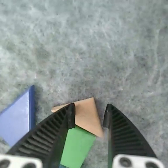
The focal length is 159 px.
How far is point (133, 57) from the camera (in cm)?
12.0
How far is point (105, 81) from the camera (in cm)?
12.4
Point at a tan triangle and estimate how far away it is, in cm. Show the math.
Position in the image: (86, 115)
Endpoints: (81, 100), (90, 132)
Span in the image = √((90 - 81)² + (132 - 100)²) = 33 px
Real span ≈ 2.7 cm
Distance = focal length · real span / span in the image = 159 · 2.7 / 33 = 13.0 cm
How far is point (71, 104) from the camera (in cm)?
11.5
